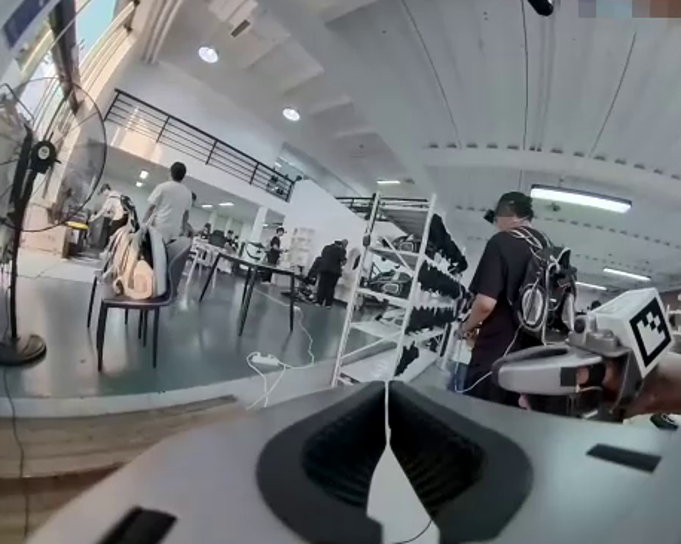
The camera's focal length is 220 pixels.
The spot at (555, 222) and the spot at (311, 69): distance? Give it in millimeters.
~5610 mm
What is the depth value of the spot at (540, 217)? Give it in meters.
Its depth is about 2.809 m.
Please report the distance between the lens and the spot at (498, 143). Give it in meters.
About 1.833 m from the camera.
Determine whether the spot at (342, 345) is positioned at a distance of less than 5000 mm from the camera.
yes
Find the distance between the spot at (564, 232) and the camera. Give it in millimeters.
Approximately 2793 mm.
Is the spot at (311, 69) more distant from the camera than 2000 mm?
yes
